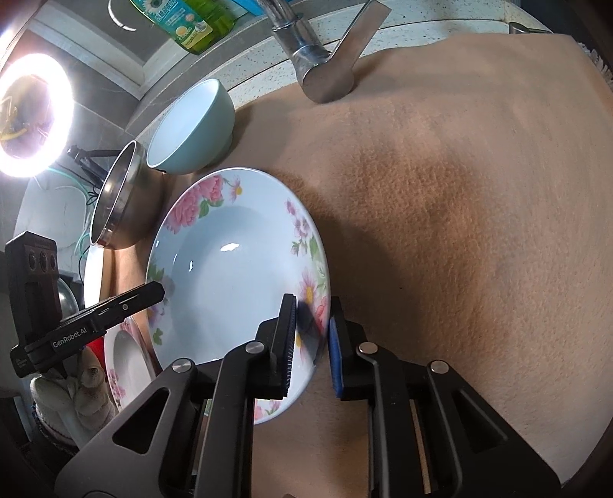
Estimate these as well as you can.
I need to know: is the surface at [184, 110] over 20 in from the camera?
no
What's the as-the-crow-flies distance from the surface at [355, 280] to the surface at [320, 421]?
9.7 cm
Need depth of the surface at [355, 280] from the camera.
13.5 cm
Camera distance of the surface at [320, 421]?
12.1 cm
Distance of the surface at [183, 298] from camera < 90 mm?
no
